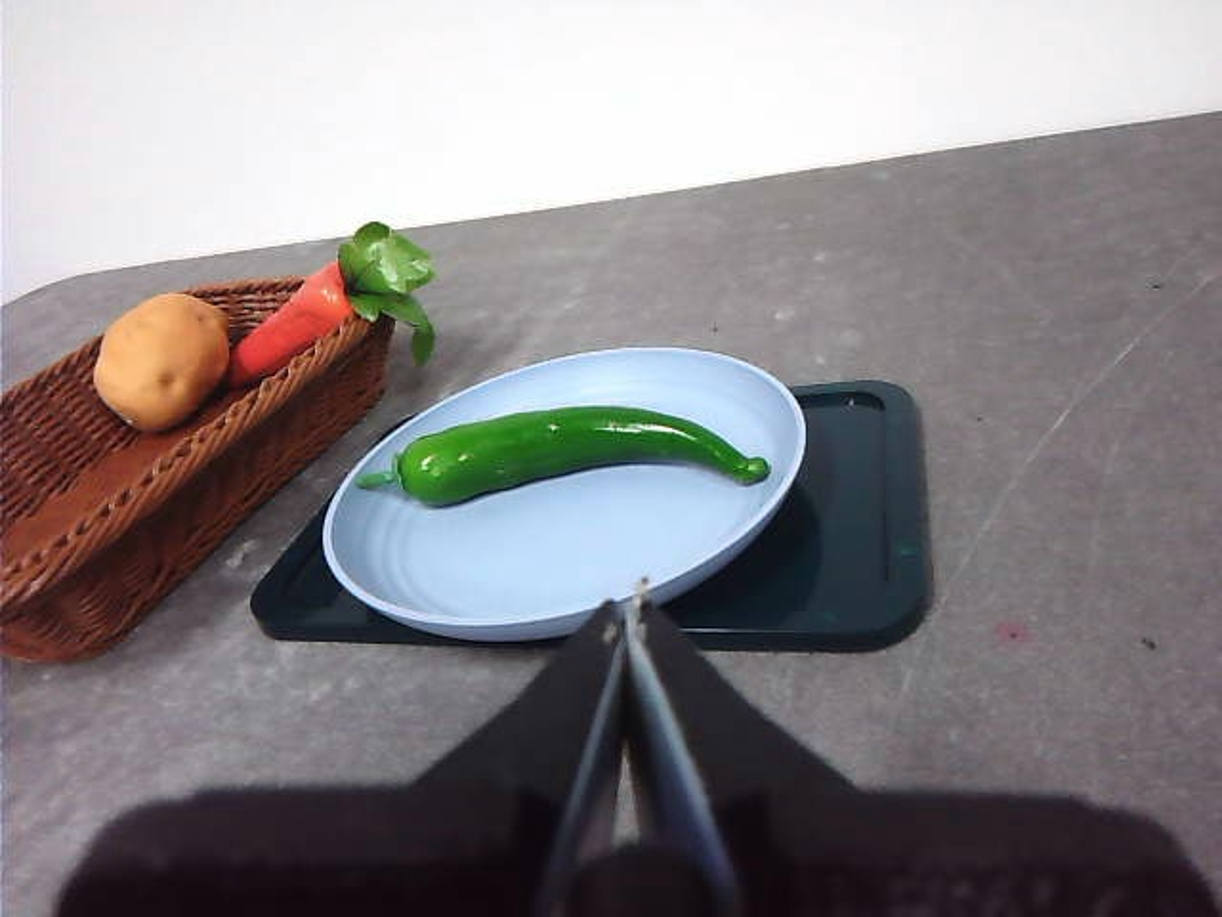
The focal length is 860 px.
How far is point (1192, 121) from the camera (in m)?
0.601
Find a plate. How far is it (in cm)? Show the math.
Position in the image: (510, 564)
Edges: (332, 571), (801, 415)
Size in pixels = √((801 − 332)² + (571 − 415)²) = 494 px
Physical size ≈ 18.8 cm
Depth = focal length × physical size / size in pixels = 860 × 18.8 / 494 = 32.7 cm
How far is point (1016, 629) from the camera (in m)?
0.271
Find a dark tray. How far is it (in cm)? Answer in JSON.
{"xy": [833, 577], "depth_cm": 30.0}
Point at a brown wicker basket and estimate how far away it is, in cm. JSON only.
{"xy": [111, 511], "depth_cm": 33.3}
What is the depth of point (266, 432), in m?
0.414
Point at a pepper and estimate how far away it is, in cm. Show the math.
Position in the image: (461, 463)
Edges: (394, 464), (724, 440)
Size in pixels = √((724 − 394)² + (464 − 440)²) = 331 px
Physical size ≈ 14.3 cm
Depth = focal length × physical size / size in pixels = 860 × 14.3 / 331 = 37.2 cm
